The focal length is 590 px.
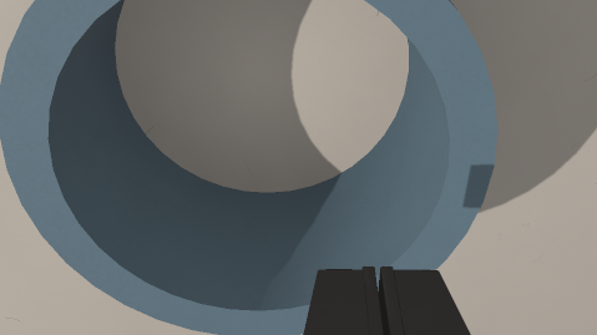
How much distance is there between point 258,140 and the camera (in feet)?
0.54

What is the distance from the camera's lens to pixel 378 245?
13.5 centimetres

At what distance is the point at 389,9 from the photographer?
98 millimetres

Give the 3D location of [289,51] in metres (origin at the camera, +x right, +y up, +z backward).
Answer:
(-0.002, 0.030, -0.152)

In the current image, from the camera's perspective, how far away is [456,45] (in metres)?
0.10

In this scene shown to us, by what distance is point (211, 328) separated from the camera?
0.14m

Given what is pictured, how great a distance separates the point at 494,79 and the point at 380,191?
0.04 m

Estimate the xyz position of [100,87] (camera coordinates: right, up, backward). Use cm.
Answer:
(-4.7, 1.9, -14.1)

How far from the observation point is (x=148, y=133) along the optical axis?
16.4 centimetres

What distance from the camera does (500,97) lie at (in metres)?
0.16

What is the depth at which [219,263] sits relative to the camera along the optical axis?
5.72 inches

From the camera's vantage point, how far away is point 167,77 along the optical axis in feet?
0.51

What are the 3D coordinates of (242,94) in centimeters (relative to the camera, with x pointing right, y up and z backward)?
(-1.5, 2.0, -15.8)
